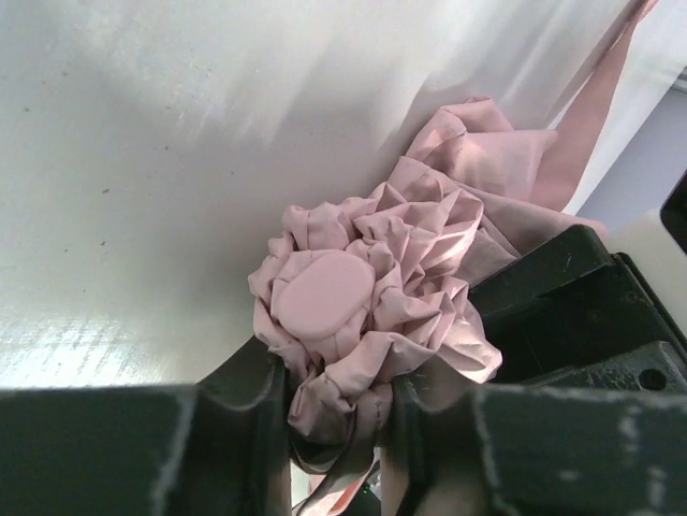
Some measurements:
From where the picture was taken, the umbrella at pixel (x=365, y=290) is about 9.8 cm away.
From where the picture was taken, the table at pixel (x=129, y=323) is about 10.4 cm away.
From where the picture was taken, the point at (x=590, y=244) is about 16.7 cm away.
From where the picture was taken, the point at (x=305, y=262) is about 10.4 cm away.
